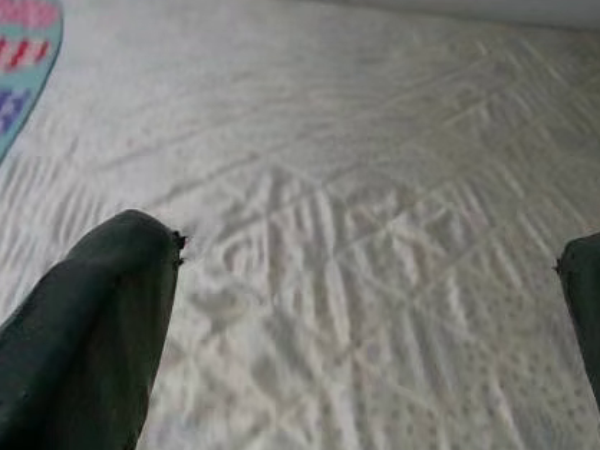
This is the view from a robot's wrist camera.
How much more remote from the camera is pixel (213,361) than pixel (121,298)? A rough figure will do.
426 millimetres
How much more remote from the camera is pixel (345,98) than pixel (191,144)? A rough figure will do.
161 millimetres
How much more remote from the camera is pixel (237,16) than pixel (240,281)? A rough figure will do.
565 millimetres
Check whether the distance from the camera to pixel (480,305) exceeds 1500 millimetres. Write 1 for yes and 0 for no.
0
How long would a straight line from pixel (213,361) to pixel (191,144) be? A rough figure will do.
352 millimetres
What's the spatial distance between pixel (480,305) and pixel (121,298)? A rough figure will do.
565 millimetres
